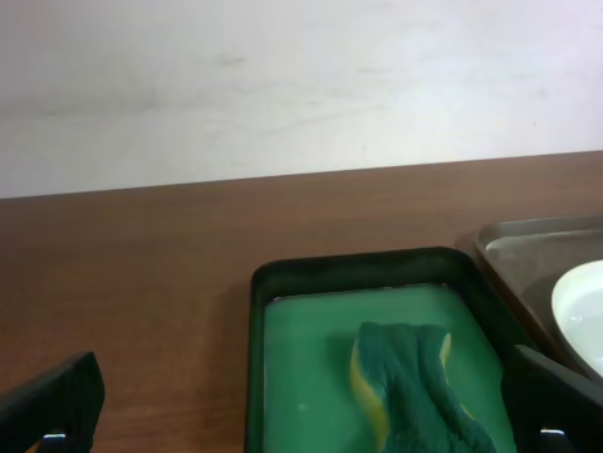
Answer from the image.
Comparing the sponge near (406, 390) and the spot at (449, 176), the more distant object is the spot at (449, 176).
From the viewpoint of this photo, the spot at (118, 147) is 58.4 centimeters away.
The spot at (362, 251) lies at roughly 44.0 centimeters from the camera.
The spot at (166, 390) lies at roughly 29.6 centimeters from the camera.
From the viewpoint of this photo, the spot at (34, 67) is 52.6 centimeters away.
